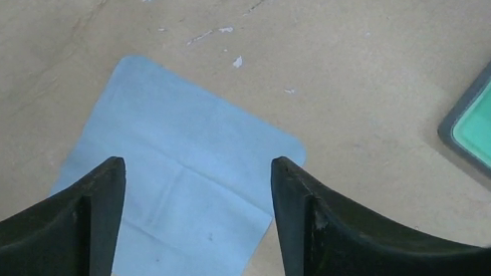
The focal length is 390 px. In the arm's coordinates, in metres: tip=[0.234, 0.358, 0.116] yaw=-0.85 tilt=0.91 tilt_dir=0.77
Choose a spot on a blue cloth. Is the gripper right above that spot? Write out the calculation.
Blue cloth: pixel (175, 188)
Going straight down, the gripper lands at: (211, 151)
Offset right in the image ≈ -0.023 m
Offset up in the image ≈ -0.023 m
Image right, in the arm's axes = (cos(yaw), sin(yaw)) = (cos(-0.85), sin(-0.85)) = (0.660, -0.751)
Image up, in the arm's axes = (-sin(yaw), cos(yaw)) = (0.751, 0.660)
Move = offset right × image right + offset up × image up = -0.023 × (0.660, -0.751) + (-0.023) × (0.751, 0.660) = (-0.032, 0.002) m
Target = tip + move = (0.234, 0.358) + (-0.032, 0.002) = (0.202, 0.360) m
Distance to move = √((-0.032)² + 0.002²) = 0.032 m
Lined up (within 0.02 m)? 0.032 ≥ 0.02, so no
